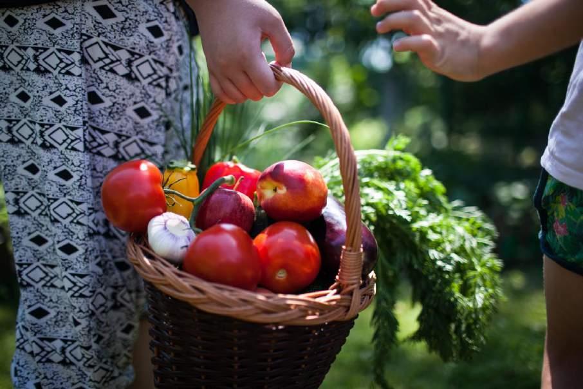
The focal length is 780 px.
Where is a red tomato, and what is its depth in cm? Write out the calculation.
Pixel: (224, 257)
Opposite edges: (189, 245), (260, 269)
Size in pixels = √((260 − 189)² + (269 − 245)²) = 75 px
Physical size ≈ 7.1 cm
Depth = focal length × physical size / size in pixels = 780 × 7.1 / 75 = 73.8 cm
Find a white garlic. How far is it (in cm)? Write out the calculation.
Pixel: (170, 236)
Opposite edges: (162, 214), (179, 263)
Size in pixels = √((179 − 162)² + (263 − 214)²) = 52 px
Physical size ≈ 5.2 cm
Depth = focal length × physical size / size in pixels = 780 × 5.2 / 52 = 78.0 cm
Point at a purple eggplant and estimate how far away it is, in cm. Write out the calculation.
Pixel: (337, 238)
Opposite edges: (320, 216), (369, 272)
Size in pixels = √((369 − 320)² + (272 − 216)²) = 74 px
Physical size ≈ 7.8 cm
Depth = focal length × physical size / size in pixels = 780 × 7.8 / 74 = 82.2 cm
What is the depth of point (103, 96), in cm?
85.4
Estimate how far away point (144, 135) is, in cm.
89.8
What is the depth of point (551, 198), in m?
0.816
